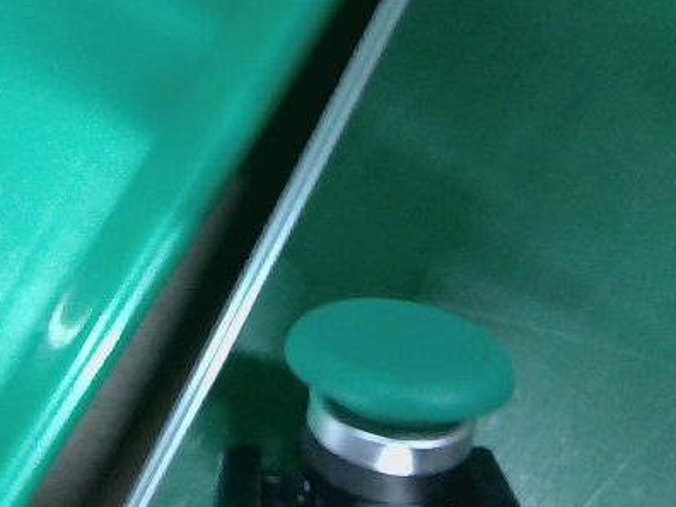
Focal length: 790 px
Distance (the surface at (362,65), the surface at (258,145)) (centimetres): 7.2
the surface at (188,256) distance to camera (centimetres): 22.7
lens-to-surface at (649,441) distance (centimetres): 18.2
